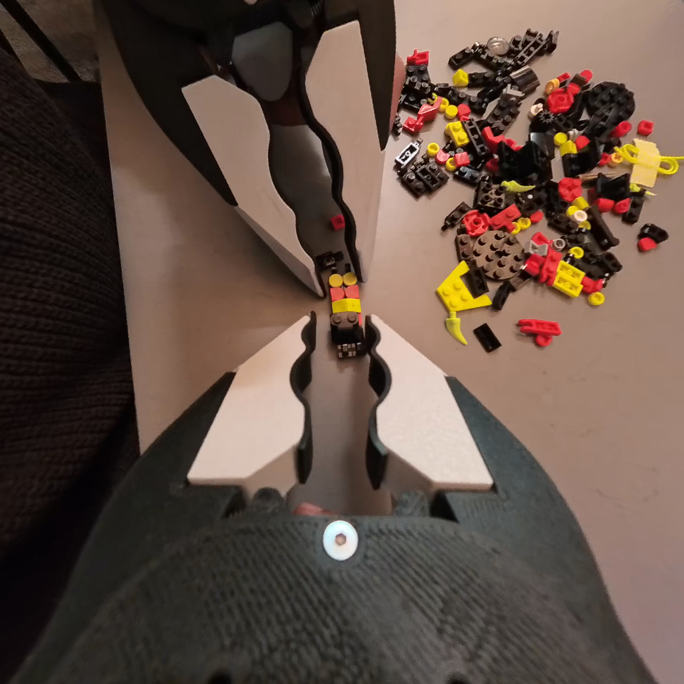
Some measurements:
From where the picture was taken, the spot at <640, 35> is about 20.9 cm away.
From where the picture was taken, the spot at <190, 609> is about 4.2 cm away.
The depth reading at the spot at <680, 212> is 18.7 cm.
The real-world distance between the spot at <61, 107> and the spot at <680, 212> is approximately 43.0 cm.
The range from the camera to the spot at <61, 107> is 20.5 cm.
